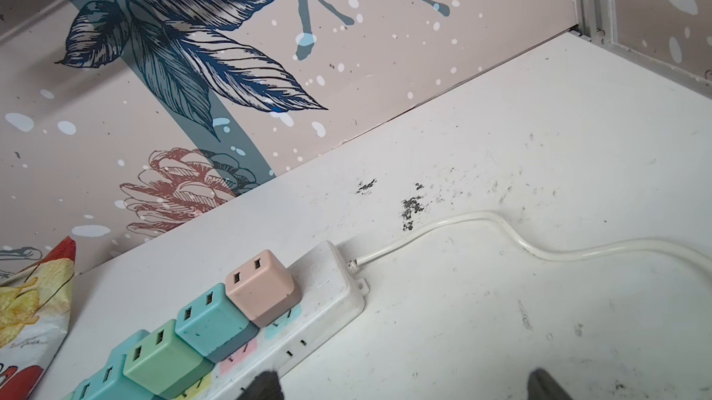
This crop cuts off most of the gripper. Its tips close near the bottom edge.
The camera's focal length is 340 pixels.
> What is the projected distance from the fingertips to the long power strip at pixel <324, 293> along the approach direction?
154 millimetres
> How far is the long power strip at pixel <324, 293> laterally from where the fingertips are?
left: 62 millimetres
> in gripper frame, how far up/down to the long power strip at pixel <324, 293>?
down: 109 millimetres
